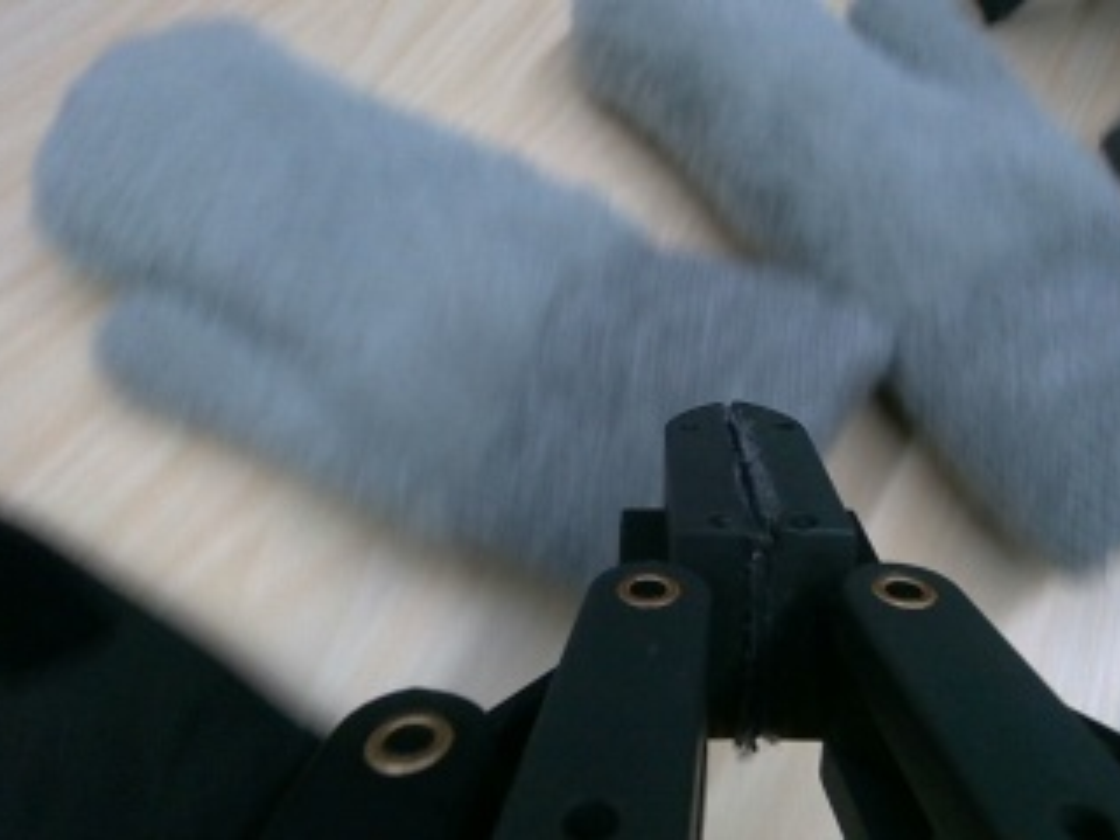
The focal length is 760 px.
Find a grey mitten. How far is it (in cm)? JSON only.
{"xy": [400, 313], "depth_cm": 15.8}
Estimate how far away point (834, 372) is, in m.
0.15
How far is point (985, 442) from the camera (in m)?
0.15
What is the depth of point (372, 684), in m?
0.15
